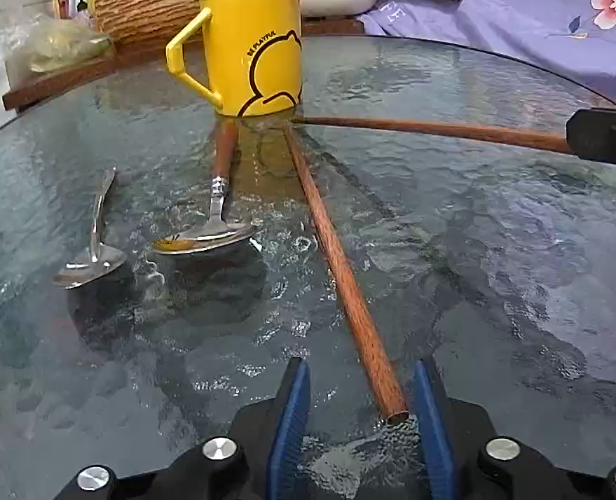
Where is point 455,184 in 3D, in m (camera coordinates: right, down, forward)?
(0.084, -0.038, 0.235)

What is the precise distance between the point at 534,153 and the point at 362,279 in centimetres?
18.2

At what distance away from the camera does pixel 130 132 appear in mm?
353

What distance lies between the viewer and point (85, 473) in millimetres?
67

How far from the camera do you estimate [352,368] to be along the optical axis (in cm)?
14.0

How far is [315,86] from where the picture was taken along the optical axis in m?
0.411

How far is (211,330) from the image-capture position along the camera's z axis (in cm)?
15.9

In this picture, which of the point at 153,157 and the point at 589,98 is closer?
the point at 153,157

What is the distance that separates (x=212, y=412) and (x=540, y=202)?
0.652ft

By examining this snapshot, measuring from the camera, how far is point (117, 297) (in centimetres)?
17.8

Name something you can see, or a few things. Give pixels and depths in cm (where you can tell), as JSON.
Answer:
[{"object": "yellow mug", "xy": [250, 53], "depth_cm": 31.3}, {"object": "steel spoon", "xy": [94, 242], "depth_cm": 20.6}, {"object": "wooden-handled spoon", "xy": [215, 214], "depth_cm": 21.7}, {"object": "brown chopstick", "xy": [341, 270], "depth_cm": 17.1}, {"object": "round glass table", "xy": [541, 235]}]

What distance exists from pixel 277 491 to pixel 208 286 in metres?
0.119

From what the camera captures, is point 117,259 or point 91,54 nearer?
point 117,259

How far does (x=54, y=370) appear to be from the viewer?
146mm

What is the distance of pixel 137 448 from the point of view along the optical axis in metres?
0.119

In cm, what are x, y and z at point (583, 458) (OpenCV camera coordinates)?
(8.2, 6.4, 10.0)

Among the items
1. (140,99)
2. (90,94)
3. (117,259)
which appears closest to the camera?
(117,259)

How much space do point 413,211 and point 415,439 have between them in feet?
0.414
